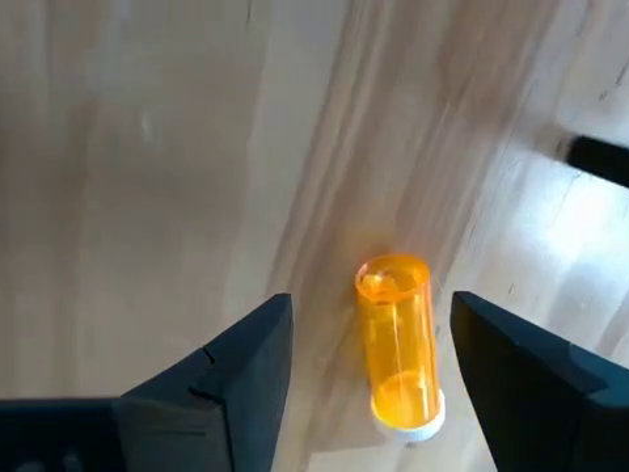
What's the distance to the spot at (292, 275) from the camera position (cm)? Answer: 13.3 centimeters
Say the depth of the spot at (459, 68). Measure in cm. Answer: 11.6 centimeters
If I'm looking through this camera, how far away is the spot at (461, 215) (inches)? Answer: 5.6 inches
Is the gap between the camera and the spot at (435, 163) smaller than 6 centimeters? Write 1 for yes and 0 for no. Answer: 0
